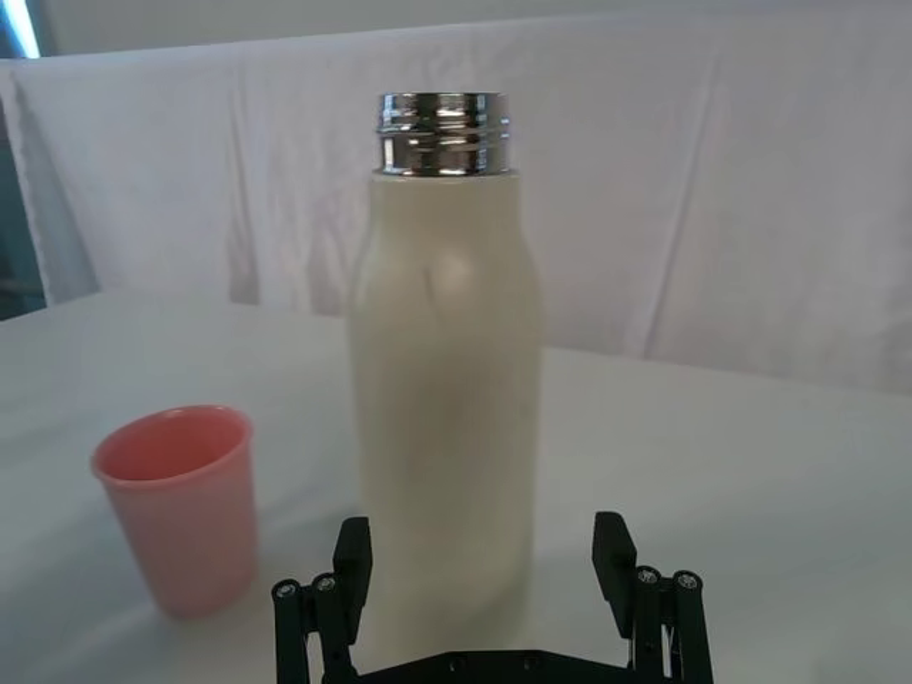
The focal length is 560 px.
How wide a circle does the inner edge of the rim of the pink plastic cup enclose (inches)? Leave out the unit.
2.4

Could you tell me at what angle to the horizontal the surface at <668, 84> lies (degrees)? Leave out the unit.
89

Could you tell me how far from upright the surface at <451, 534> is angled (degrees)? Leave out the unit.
1

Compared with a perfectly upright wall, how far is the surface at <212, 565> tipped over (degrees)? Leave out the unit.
5

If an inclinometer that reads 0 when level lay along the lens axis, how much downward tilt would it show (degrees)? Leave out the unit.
21

